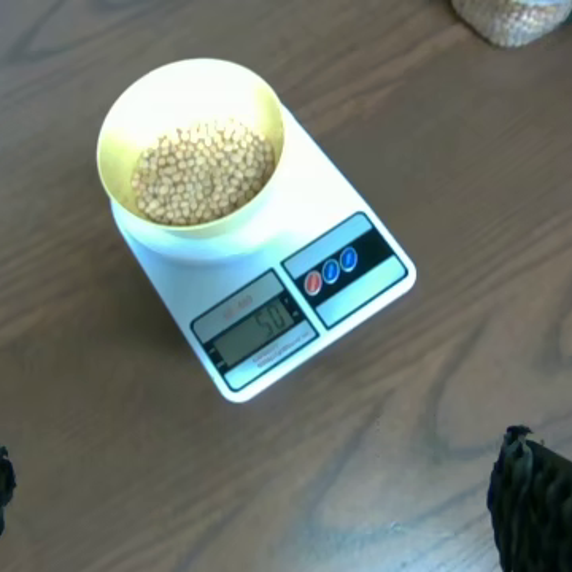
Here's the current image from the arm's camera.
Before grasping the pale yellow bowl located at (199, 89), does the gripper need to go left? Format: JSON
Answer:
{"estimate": true}
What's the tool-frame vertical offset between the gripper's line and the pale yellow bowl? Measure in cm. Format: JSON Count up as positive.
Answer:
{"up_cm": 3.9}
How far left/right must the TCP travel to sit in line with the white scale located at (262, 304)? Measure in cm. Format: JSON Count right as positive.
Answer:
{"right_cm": 0.5}
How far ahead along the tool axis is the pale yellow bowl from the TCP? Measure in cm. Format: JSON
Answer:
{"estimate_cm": 29.5}
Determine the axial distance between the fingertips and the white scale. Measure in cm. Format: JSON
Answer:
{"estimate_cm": 23.0}
